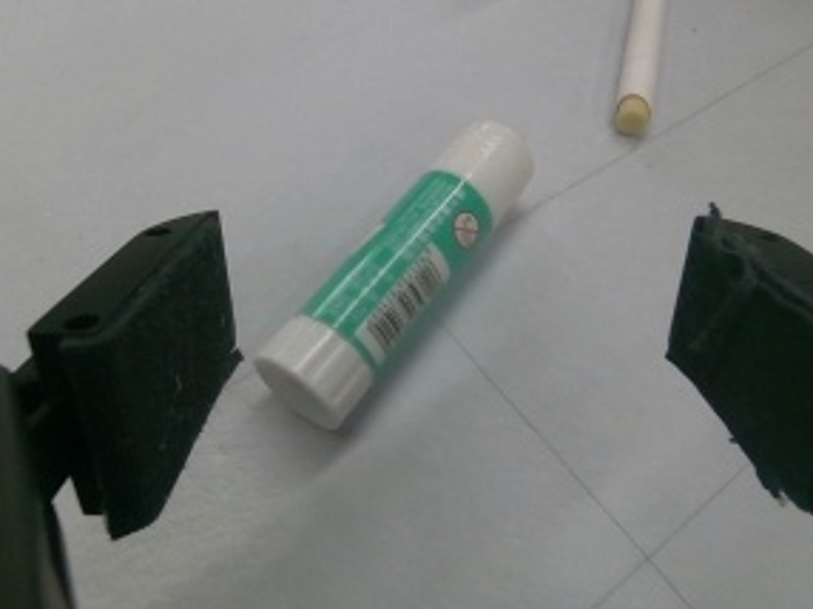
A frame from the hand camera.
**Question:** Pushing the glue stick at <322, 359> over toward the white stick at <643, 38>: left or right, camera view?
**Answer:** right

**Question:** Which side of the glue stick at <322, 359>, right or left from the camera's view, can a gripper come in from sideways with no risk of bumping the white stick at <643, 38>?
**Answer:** left

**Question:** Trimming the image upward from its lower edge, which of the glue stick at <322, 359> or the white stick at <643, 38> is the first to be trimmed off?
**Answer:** the glue stick

